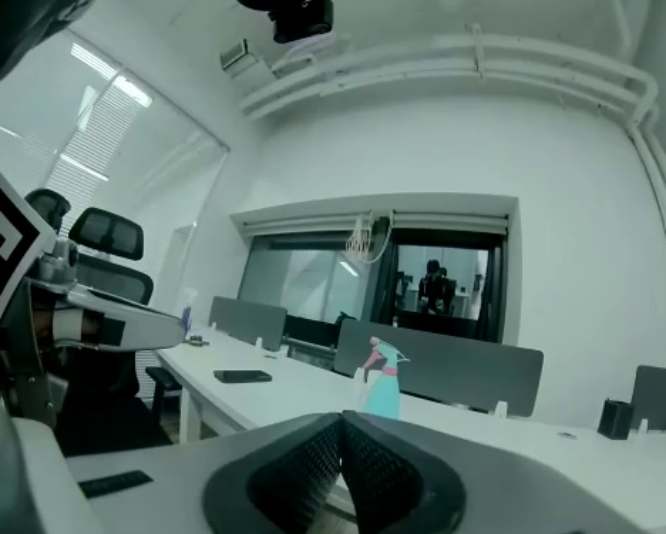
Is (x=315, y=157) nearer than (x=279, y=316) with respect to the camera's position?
No

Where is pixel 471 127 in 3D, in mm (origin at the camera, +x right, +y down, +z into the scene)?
(858, -927, 1147)

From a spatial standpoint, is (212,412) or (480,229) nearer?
(212,412)

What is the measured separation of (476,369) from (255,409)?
0.69 metres

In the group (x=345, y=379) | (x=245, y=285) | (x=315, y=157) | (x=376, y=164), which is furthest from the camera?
(x=245, y=285)

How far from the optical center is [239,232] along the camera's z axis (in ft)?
6.53

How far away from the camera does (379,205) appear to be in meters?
1.33

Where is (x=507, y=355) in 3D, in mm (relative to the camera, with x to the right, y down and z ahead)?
(588, 275, 556)

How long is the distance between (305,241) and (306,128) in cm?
104.0

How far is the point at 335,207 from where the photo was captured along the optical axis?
1.47m

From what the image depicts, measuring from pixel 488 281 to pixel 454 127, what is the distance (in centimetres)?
101.0

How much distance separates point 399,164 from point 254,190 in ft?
4.05

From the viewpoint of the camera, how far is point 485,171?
100.8 centimetres

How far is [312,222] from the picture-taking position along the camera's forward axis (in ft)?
5.32

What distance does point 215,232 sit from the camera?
5.881ft

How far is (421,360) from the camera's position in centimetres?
69.4

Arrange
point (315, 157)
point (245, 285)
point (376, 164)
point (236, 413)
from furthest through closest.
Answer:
point (245, 285)
point (315, 157)
point (376, 164)
point (236, 413)

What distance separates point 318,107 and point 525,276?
221.8 centimetres

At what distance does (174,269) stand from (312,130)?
1.63 m

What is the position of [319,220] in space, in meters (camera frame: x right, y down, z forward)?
(-0.099, -0.346, 1.591)

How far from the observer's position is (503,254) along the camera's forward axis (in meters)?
1.04

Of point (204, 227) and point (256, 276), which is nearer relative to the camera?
point (204, 227)

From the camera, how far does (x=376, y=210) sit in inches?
54.45
